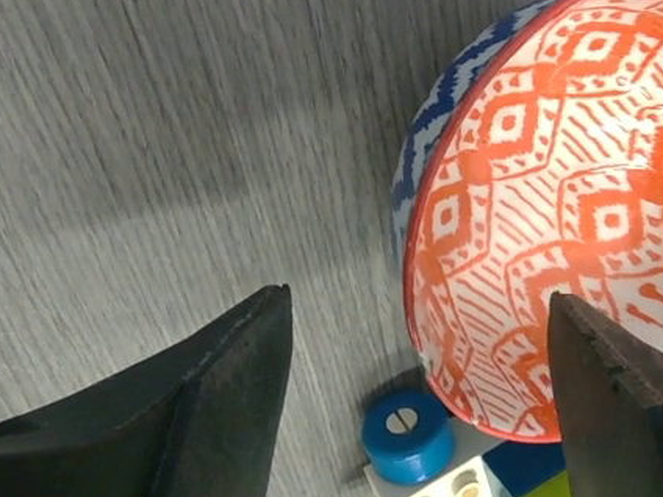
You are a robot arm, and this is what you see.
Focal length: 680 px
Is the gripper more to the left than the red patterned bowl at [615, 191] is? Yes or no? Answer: yes
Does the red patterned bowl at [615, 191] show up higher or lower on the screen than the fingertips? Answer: higher
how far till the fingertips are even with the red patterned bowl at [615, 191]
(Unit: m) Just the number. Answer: 0.055
